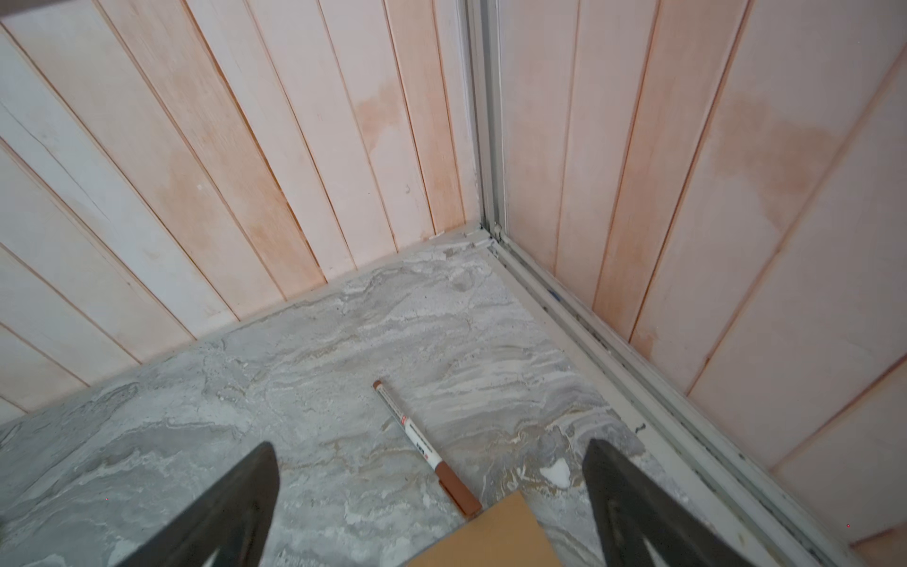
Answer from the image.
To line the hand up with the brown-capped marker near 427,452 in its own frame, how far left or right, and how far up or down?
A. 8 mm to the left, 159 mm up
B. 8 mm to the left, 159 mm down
B. 8 mm to the left, 159 mm down
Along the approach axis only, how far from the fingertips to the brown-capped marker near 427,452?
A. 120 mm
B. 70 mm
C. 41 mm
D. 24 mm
A. 120 mm
